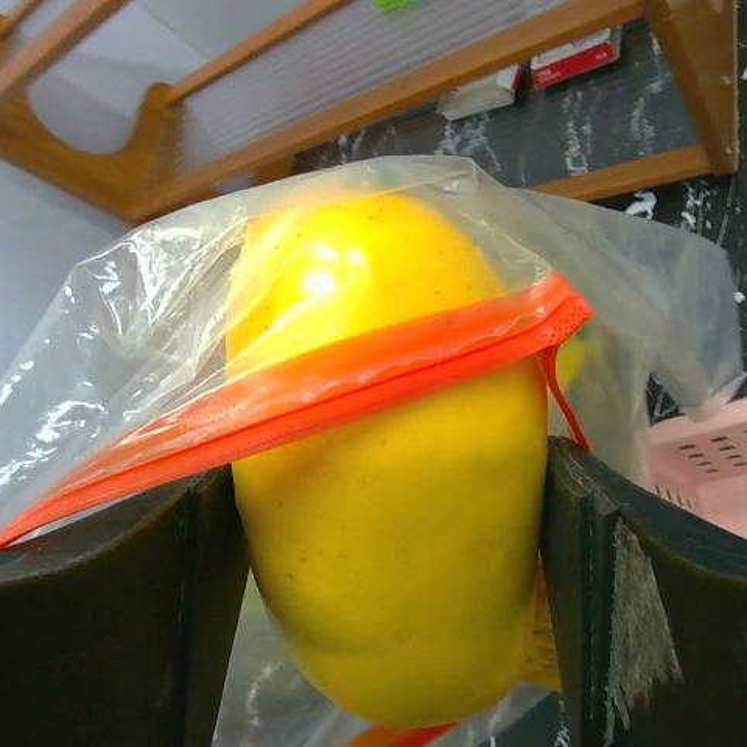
How far are the gripper fingertips from the mango?

about 2 inches

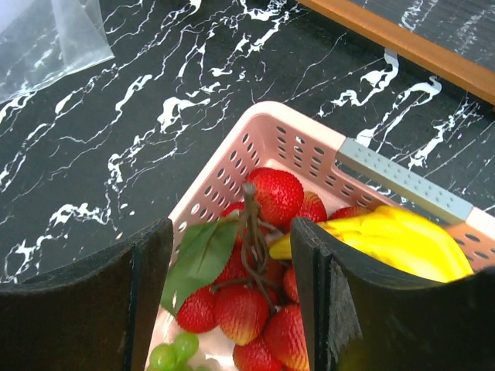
How far are the gripper fingertips from the basket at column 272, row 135?

about 4 inches

